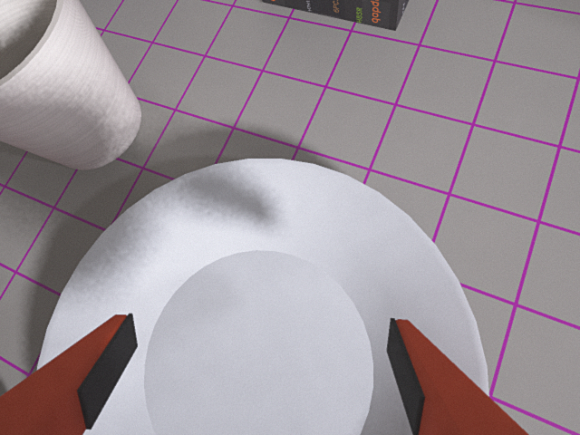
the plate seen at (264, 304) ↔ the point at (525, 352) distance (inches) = 4.4
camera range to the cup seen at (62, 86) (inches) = 6.6
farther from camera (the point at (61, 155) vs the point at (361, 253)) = point at (61, 155)
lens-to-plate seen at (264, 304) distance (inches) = 7.2
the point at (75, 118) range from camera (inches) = 7.3
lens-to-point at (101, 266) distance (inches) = 7.3
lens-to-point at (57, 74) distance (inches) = 6.4
